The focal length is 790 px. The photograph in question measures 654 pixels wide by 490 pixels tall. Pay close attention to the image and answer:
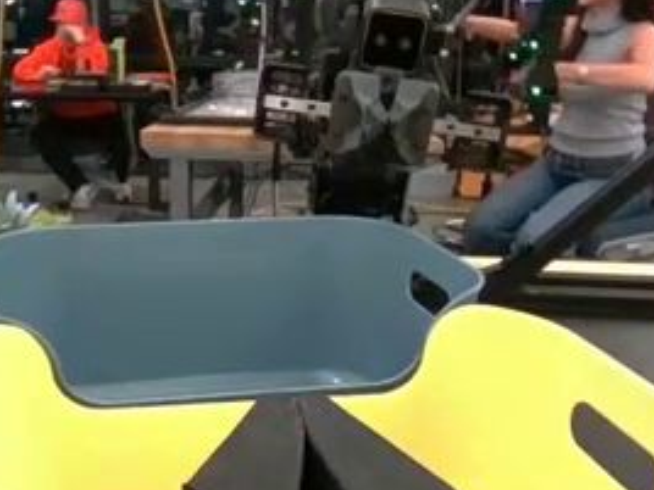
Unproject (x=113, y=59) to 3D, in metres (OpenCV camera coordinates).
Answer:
(-1.080, -0.932, 3.938)

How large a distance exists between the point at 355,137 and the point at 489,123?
5.82 inches

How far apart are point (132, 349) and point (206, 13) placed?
405.2 cm

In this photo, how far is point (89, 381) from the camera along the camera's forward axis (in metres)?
0.61

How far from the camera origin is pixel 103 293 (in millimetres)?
602

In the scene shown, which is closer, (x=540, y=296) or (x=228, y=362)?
(x=228, y=362)

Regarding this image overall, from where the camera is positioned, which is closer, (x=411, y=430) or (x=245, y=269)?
(x=411, y=430)

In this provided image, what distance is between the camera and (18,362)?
355 mm

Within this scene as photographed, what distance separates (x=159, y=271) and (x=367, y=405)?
0.850ft

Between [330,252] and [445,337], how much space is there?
235 millimetres

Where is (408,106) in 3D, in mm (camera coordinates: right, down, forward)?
(55, -97, 574)

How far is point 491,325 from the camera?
0.41 m

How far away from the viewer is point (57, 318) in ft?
1.94

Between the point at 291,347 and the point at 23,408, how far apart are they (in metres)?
0.31

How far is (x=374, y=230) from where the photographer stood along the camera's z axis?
62.8 cm

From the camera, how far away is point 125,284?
1.990 feet

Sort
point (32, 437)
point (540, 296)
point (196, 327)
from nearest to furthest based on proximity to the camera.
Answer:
point (32, 437), point (196, 327), point (540, 296)

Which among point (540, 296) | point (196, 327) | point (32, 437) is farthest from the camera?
point (540, 296)

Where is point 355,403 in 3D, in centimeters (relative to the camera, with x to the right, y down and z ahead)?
(1.4, 8.3, 41.4)

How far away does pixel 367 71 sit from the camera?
59.6cm

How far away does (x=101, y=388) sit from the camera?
598 millimetres
